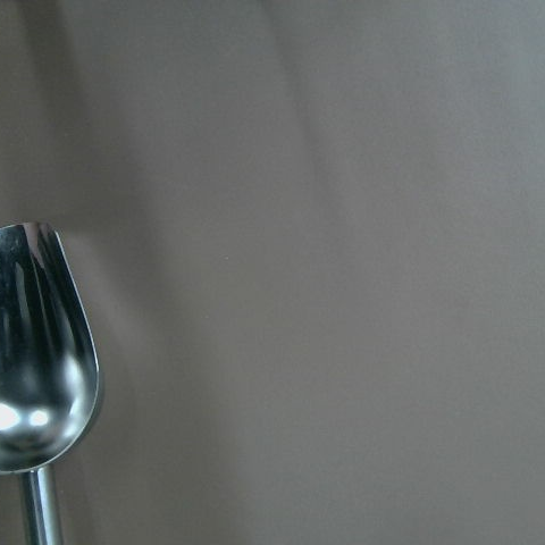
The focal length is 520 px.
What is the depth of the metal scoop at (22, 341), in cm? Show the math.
Physical span ≈ 15.5 cm
Endpoints: (22, 224), (22, 489)
Apparent span = 489 - 224 = 265 px
Distance from the camera = focal length · physical span / apparent span = 520 · 15.5 / 265 = 30.4 cm
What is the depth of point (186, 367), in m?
0.336
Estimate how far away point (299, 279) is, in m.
0.335
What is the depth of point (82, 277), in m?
0.334
